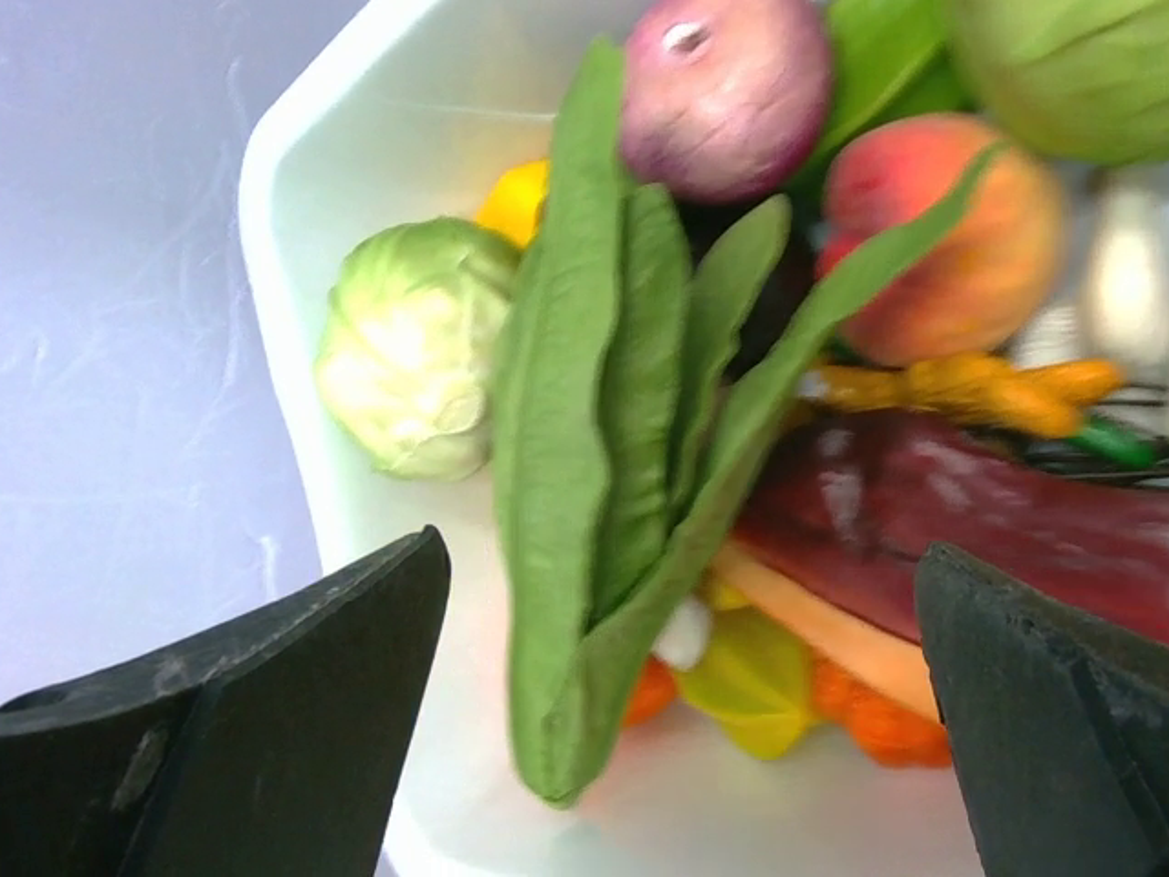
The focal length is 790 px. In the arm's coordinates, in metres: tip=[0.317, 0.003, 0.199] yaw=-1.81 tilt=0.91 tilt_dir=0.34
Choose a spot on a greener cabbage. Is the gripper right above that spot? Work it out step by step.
Greener cabbage: at (421, 293)
Going straight down, the gripper lands at: (889, 466)
Offset right in the picture ≈ -0.144 m
Offset up in the picture ≈ 0.052 m
Picture right, in the arm's axes = (cos(yaw), sin(yaw)) = (cos(-1.81), sin(-1.81)) = (-0.237, -0.972)
Picture up, in the arm's axes = (-sin(yaw), cos(yaw)) = (0.972, -0.237)
Move = offset right × picture right + offset up × picture up = -0.144 × (-0.237, -0.972) + 0.052 × (0.972, -0.237) = (0.085, 0.128) m
Goal = tip + move = (0.317, 0.003) + (0.085, 0.128) = (0.402, 0.131) m
Distance to move = √(0.085² + 0.128²) = 0.154 m
Lined up (within 0.02 m)? 0.154 ≥ 0.02, so no
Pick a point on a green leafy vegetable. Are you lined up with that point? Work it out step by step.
Green leafy vegetable: at (738, 264)
Going straight down, the gripper lands at: (889, 466)
Offset right in the picture ≈ -0.045 m
Offset up in the picture ≈ 0.060 m
Picture right, in the arm's axes = (cos(yaw), sin(yaw)) = (cos(-1.81), sin(-1.81)) = (-0.237, -0.972)
Picture up, in the arm's axes = (-sin(yaw), cos(yaw)) = (0.972, -0.237)
Move = offset right × picture right + offset up × picture up = -0.045 × (-0.237, -0.972) + 0.060 × (0.972, -0.237) = (0.069, 0.030) m
Goal = tip + move = (0.317, 0.003) + (0.069, 0.030) = (0.386, 0.033) m
Distance to move = √(0.069² + 0.030²) = 0.075 m
Lined up (within 0.02 m)? 0.075 ≥ 0.02, so no
